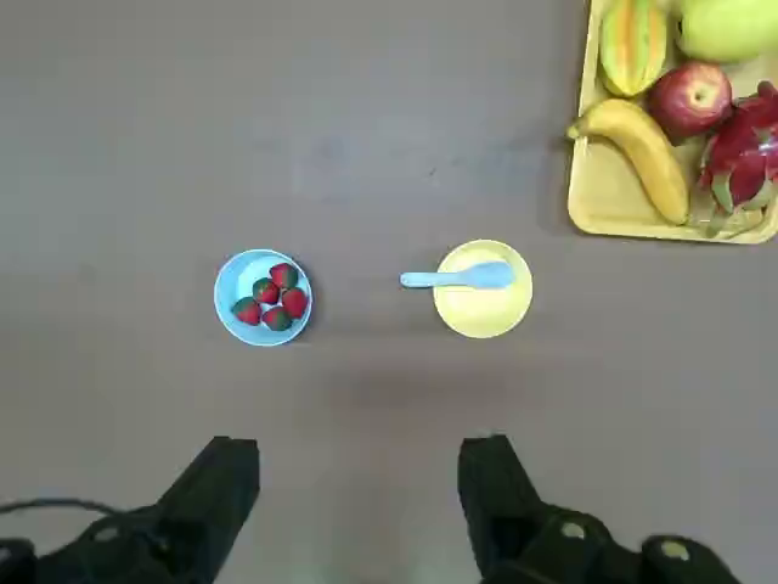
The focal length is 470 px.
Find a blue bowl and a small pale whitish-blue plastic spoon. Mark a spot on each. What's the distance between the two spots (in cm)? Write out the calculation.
Blue bowl: pixel (236, 279), depth ≈ 59.1 cm
Small pale whitish-blue plastic spoon: pixel (492, 274), depth ≈ 58.9 cm
Gap in the image plane ≈ 32.2 cm
Depth gap = 59.1 - 58.9 = 0.2 cm
Distance = √(gap in the image plane² + depth gap²) = √(32.2² + 0.2²) = 32.2 cm
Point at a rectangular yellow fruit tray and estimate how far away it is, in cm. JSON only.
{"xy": [609, 203], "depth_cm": 58.9}
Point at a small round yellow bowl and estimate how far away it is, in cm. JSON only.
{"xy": [477, 313], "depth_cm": 60.9}
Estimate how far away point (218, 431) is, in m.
0.646
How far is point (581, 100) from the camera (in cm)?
54.6
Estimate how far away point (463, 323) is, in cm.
59.4
